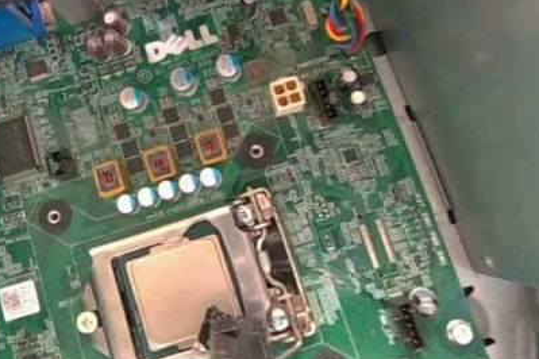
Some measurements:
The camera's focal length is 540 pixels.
Considering only the image's vertical axis, to reach the green motherboard at [214, 158], which way does the cpu need to move? Answer: up
Is the gripper opening of 2cm too narrow to fit around the cpu? (Y/N) Answer: Y.
Say right or left: which way should the cpu move to be centred horizontally in this photo? Answer: right
